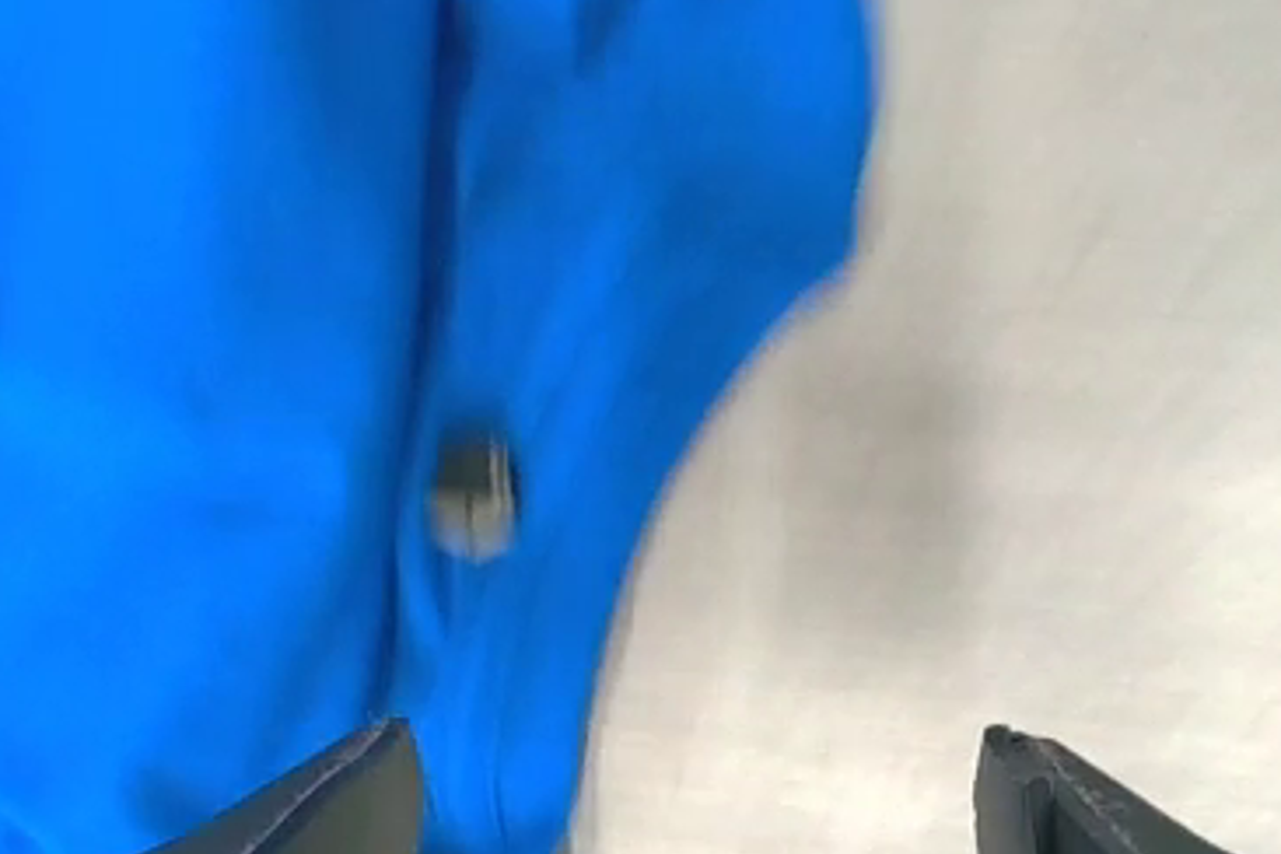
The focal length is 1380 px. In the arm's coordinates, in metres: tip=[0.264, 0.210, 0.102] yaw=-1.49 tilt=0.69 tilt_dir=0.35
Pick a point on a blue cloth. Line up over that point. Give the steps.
Blue cloth: at (113, 159)
Spot straight below the gripper: (819, 613)
Gap right in the picture ≈ -0.103 m
Gap up in the picture ≈ 0.072 m
Picture right, in the arm's axes = (cos(yaw), sin(yaw)) = (cos(-1.49), sin(-1.49)) = (0.081, -0.997)
Picture up, in the arm's axes = (-sin(yaw), cos(yaw)) = (0.997, 0.081)
Move = gap right · picture right + gap up · picture up = -0.103 · (0.081, -0.997) + 0.072 · (0.997, 0.081) = (0.063, 0.109) m
Goal = tip + move = (0.264, 0.210) + (0.063, 0.109) = (0.327, 0.319) m
Distance to move = √(0.063² + 0.109²) = 0.126 m
Lined up before moving (within 0.02 m)? 0.126 ≥ 0.02, so no
